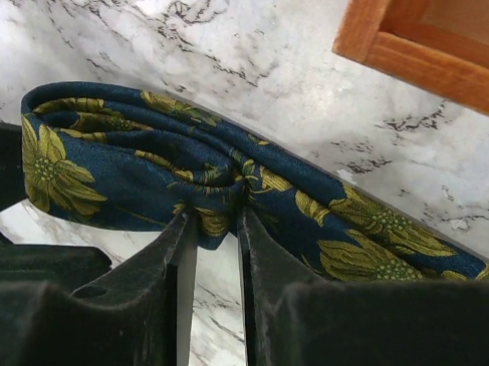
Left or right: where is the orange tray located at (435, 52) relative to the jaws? right
